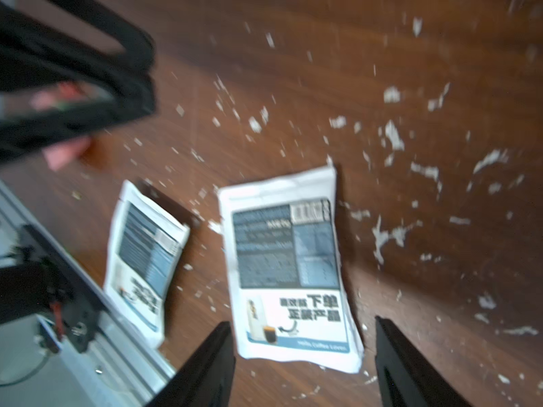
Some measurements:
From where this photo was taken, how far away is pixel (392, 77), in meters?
0.149m.
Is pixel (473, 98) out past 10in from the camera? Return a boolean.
False
